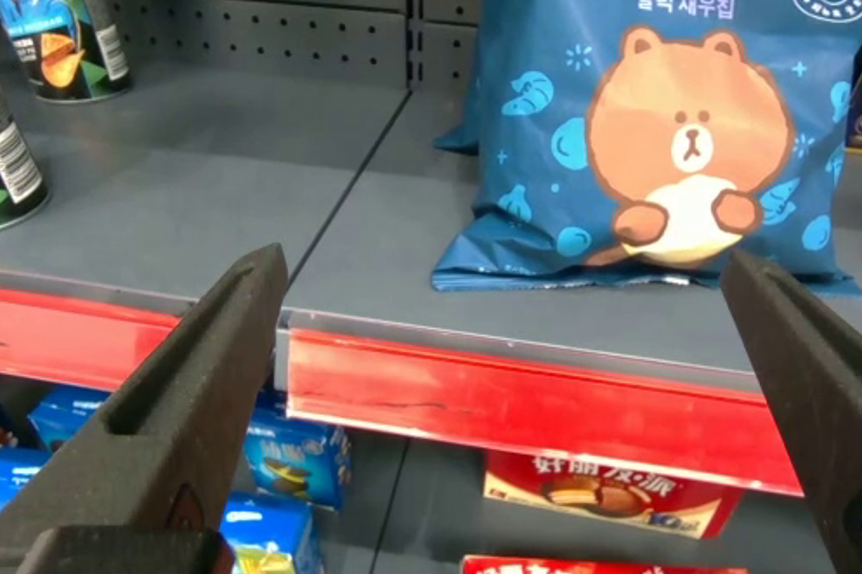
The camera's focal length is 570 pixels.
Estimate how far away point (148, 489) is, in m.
0.07
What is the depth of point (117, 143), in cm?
34.4
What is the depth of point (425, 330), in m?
0.23
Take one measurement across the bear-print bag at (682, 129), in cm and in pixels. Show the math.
True size ~ 19.6 cm
Edge pixels: (460, 128), (843, 131)
Size in the image = sqrt((843 - 460)**2 + (131 - 128)**2) = 383 px
